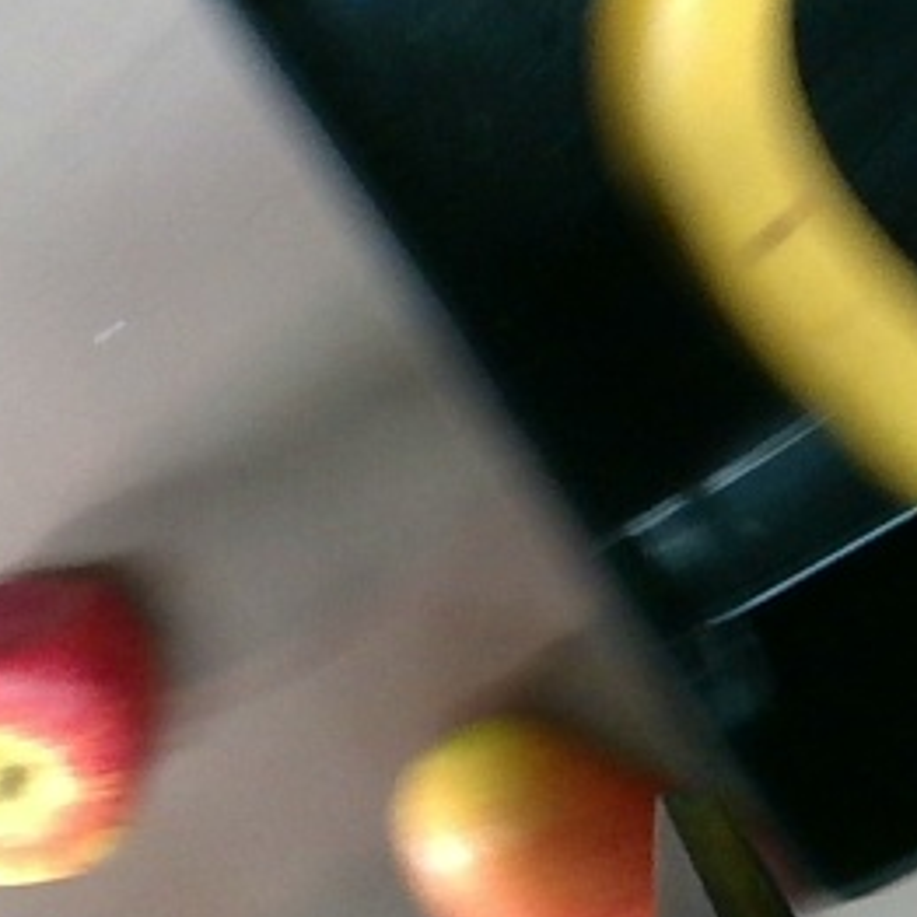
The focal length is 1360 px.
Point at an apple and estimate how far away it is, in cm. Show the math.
Position in the image: (19, 729)
Opposite edges: (19, 575), (19, 883)
Span in pixels = 883 - 575 = 308 px
Actual span ≈ 7.5 cm
Distance = focal length * actual span / span in pixels = 1360 * 7.5 / 308 = 33.1 cm
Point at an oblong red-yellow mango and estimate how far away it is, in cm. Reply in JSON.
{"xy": [533, 869], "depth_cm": 33.8}
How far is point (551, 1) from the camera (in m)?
0.327
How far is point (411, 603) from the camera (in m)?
0.369
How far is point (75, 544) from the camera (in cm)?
36.4
